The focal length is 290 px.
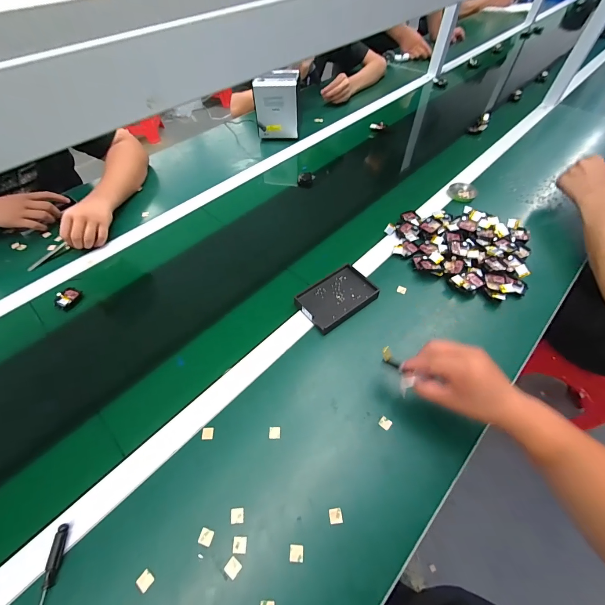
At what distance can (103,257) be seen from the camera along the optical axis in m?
0.64

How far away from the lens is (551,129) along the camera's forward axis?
118.4 centimetres

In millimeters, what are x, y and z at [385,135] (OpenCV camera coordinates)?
(407, -817, 1468)

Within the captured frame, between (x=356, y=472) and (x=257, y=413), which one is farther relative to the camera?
(x=257, y=413)

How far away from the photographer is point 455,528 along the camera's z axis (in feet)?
2.92

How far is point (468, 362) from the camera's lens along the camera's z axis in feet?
1.11

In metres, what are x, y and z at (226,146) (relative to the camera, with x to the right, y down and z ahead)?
(-0.254, -0.514, 0.969)

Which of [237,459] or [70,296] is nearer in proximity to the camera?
[237,459]

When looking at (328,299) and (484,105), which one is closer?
(328,299)

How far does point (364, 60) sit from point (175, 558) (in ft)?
5.18

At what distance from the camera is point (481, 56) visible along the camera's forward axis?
140.8 cm

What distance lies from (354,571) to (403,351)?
0.30 m

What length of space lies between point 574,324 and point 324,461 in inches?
30.85

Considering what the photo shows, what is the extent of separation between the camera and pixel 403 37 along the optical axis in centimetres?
134.3

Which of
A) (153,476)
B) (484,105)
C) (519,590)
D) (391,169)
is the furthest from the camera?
(484,105)

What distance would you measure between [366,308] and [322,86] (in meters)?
0.92

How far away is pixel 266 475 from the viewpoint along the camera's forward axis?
38.2 cm

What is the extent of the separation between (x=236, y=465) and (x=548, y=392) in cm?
131.3

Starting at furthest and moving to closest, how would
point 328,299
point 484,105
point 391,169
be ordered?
point 484,105, point 391,169, point 328,299

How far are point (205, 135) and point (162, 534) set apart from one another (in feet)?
3.50

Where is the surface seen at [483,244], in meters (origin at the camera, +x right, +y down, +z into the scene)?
(0.369, -0.116, 0.606)

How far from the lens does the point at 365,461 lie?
391 mm

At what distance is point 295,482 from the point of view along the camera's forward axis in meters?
0.38
